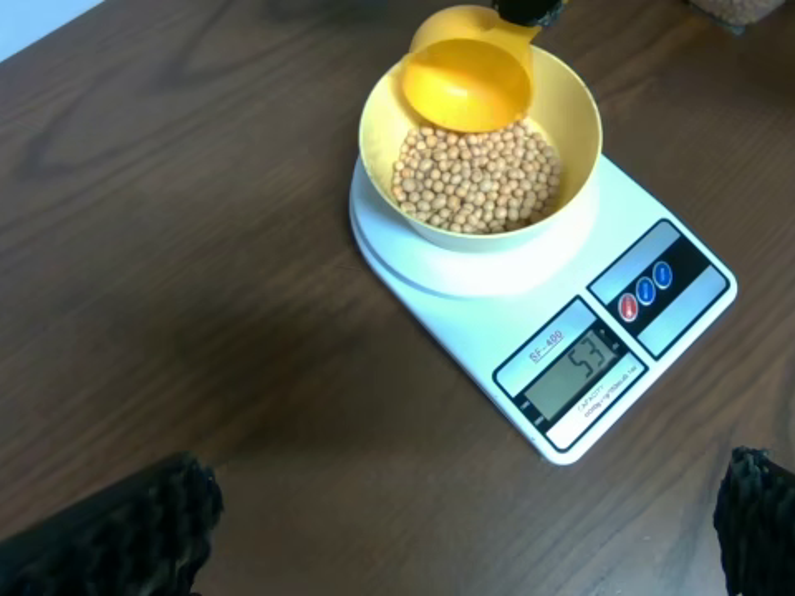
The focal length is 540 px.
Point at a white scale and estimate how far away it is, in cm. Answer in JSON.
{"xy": [563, 315], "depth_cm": 29.3}
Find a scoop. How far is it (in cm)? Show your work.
Location: (469, 60)
Opposite edges: (404, 61), (532, 77)
Apparent size = √((532 - 404)² + (77 - 61)²) = 129 px
Real size ≈ 6.4 cm
Distance = focal length × real size / apparent size = 540 × 6.4 / 129 = 26.8 cm
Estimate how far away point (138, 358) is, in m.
0.306
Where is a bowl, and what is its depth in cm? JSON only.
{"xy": [563, 115], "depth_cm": 28.9}
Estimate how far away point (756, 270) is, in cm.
32.5
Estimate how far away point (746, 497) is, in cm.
9.2
